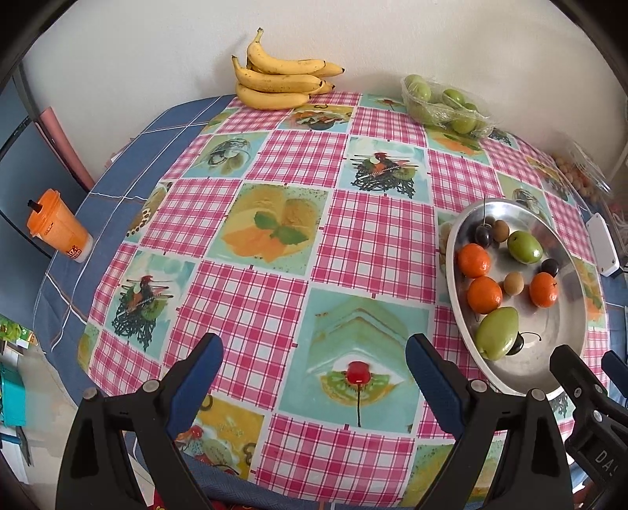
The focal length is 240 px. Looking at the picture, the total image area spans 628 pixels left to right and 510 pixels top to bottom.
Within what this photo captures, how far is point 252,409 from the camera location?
6.90 inches

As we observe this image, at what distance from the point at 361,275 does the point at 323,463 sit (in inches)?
6.84

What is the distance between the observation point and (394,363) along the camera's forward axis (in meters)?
0.19

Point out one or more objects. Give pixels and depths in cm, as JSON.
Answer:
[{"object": "checked tablecloth", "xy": [275, 298], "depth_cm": 22.2}]

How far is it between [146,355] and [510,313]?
35.7 cm

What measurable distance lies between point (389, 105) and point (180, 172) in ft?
1.36

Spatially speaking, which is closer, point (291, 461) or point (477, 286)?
point (291, 461)

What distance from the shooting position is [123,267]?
0.26 m

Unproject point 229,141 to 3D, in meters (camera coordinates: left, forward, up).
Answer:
(0.141, 0.350, 0.219)

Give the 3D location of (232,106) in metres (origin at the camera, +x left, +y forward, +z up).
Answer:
(0.181, 0.433, 0.369)

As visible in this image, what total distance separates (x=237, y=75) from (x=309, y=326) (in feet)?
1.58

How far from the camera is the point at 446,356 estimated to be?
0.18 m

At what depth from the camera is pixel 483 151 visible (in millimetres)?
305

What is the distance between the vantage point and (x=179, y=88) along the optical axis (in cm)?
46.2

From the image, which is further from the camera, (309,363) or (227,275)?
(227,275)

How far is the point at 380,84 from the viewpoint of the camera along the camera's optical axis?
38.8cm

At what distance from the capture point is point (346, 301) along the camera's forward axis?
21.5 cm
